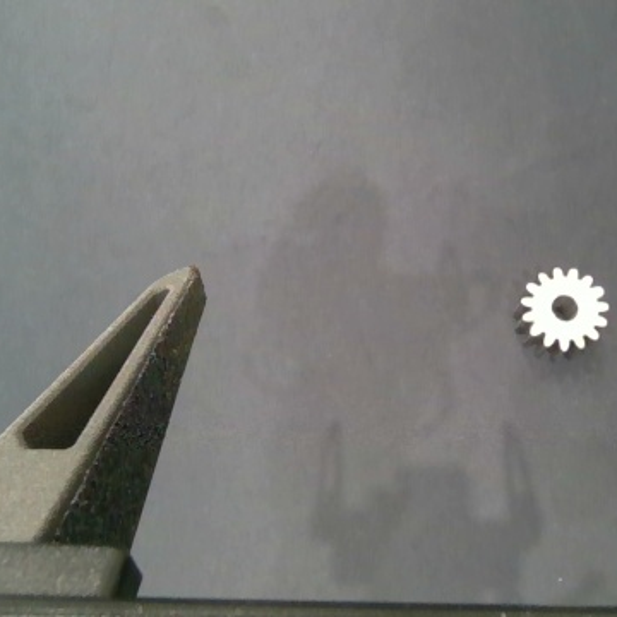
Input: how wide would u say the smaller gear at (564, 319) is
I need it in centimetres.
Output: 4.7 cm
